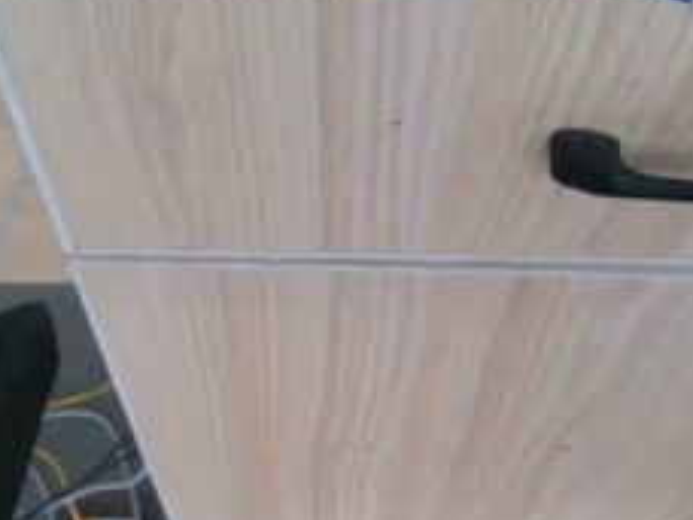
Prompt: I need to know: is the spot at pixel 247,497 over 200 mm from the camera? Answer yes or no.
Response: Yes

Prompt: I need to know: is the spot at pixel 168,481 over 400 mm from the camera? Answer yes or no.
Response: Yes

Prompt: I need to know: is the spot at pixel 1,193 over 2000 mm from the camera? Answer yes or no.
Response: No

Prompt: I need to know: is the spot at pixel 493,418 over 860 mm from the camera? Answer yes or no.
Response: No

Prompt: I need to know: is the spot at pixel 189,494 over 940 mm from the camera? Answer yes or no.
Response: No

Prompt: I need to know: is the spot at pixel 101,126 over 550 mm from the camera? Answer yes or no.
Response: No

